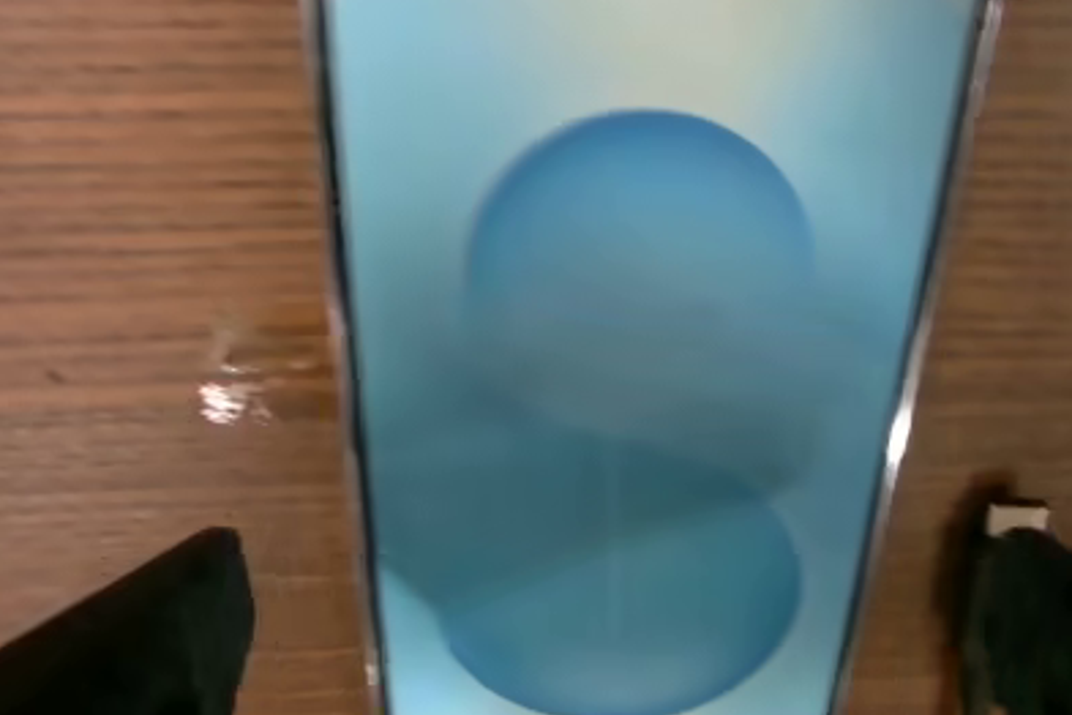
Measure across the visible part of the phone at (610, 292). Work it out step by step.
True size ≈ 7.2 cm
Endpoints: (336, 292), (928, 292)
Size in the image = 928 - 336 = 592 px
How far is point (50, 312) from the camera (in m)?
0.11
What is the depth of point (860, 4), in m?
0.09
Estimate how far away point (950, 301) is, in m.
0.12
